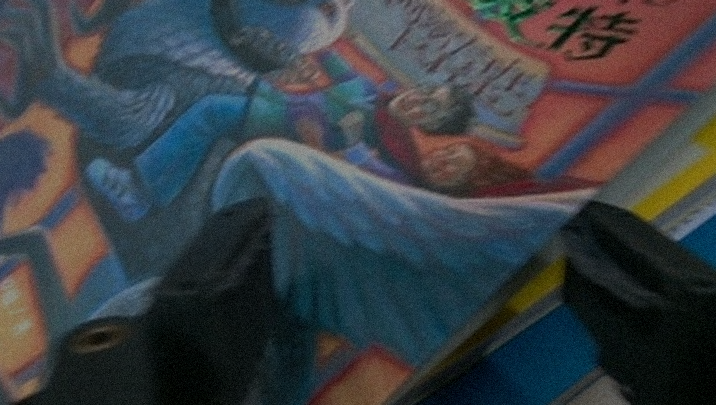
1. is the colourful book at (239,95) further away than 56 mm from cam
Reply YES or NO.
YES
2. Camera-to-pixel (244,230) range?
83 mm
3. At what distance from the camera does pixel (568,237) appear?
89 mm
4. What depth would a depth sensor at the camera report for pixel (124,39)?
148 mm
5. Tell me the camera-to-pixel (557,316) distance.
129 mm
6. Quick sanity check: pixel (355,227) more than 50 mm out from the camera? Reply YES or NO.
YES
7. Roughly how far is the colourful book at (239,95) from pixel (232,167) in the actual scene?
24 mm
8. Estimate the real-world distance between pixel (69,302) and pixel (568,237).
110 mm
